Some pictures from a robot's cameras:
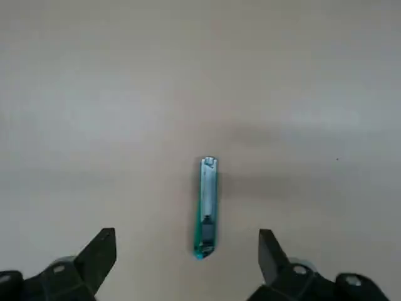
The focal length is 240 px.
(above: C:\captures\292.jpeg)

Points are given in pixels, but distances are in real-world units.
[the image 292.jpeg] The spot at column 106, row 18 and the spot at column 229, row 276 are 18 inches apart.
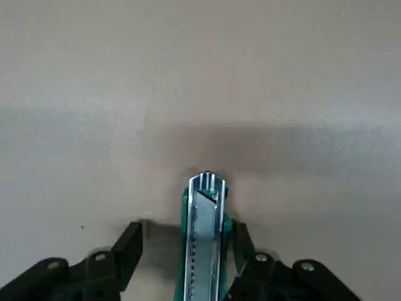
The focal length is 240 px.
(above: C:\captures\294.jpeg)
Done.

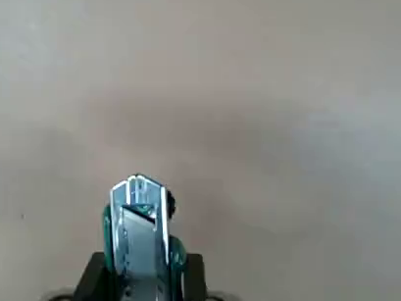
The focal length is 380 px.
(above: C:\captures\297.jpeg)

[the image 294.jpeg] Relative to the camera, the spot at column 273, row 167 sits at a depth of 6 inches.
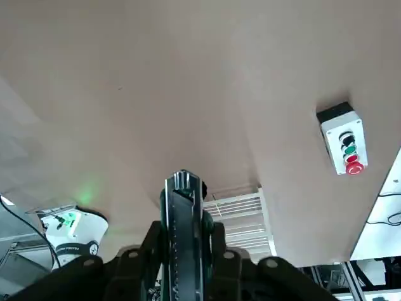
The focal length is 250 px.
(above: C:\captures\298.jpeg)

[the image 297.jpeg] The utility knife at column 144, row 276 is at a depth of 5 inches.
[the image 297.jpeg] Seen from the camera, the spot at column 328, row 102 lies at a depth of 9 inches.
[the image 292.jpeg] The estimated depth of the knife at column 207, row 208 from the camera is 15 inches.
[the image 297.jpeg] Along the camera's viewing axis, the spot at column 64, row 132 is 8 inches out.
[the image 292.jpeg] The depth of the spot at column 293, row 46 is 15 inches.
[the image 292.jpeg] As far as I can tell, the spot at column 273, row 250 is 4 inches from the camera.
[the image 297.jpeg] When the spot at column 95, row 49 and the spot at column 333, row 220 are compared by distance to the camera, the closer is the spot at column 95, row 49.
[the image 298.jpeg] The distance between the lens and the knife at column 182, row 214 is 5 inches.
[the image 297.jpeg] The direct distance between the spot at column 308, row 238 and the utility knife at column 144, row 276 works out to 6 inches.
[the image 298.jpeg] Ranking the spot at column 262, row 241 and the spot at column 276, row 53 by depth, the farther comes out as the spot at column 262, row 241.
